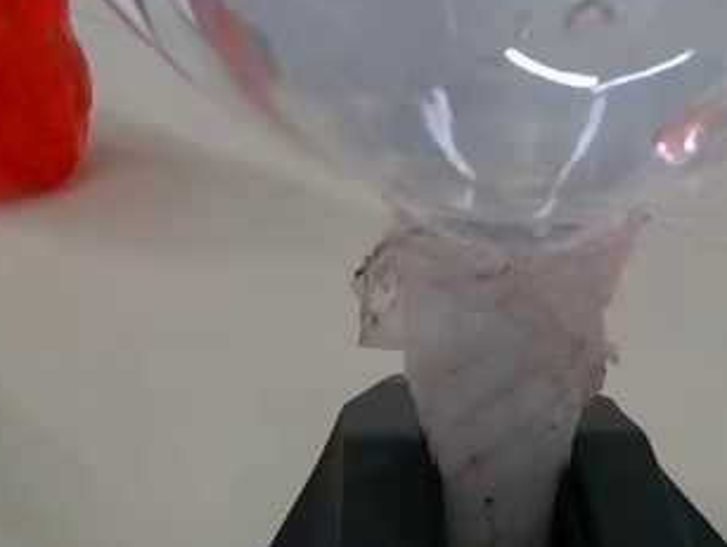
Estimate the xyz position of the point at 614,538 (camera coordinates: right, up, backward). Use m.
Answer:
(0.018, -0.019, -0.066)

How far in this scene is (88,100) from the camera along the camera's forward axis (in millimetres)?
331

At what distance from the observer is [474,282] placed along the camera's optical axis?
0.214ft

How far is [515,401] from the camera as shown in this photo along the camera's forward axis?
68mm

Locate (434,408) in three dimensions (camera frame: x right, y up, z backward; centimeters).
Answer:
(0.5, -1.0, -7.0)

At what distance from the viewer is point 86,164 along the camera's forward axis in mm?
346

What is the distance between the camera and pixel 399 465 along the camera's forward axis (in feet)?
0.238

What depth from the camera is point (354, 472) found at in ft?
0.237

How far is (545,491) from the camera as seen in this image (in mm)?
72

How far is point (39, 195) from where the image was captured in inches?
12.84

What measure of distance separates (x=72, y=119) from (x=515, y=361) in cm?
28.2

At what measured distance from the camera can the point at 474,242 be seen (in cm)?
6.4

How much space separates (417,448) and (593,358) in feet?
0.051

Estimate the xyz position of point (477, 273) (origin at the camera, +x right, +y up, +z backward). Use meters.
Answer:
(0.008, 0.000, -0.065)
